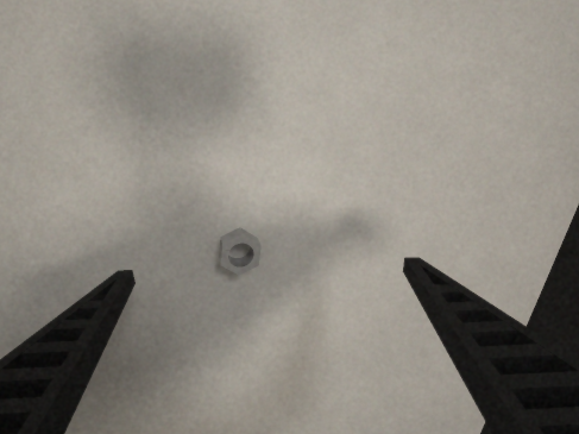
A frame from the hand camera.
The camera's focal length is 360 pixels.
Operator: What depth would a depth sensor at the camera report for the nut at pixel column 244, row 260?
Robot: about 155 millimeters
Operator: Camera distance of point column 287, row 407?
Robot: about 194 millimeters
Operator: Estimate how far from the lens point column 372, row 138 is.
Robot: about 158 millimeters
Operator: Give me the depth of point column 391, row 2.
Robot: about 141 millimeters
